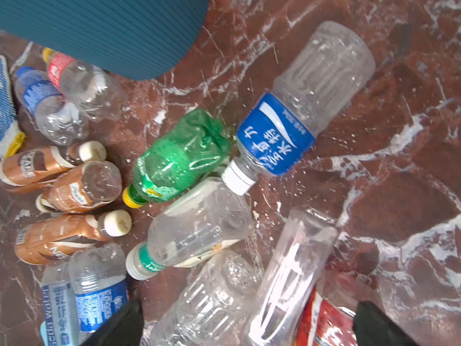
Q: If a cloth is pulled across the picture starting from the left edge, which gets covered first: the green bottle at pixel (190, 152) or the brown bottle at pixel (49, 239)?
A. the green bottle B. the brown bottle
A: B. the brown bottle
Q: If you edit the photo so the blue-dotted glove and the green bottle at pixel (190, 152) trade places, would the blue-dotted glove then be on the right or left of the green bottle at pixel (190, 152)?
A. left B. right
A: B. right
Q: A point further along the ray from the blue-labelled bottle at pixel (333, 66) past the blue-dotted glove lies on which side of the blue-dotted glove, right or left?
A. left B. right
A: A. left
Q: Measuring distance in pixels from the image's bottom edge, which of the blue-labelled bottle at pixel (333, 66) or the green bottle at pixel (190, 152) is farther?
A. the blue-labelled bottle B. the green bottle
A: A. the blue-labelled bottle
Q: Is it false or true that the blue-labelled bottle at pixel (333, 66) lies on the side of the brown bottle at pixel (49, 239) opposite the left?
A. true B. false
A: A. true
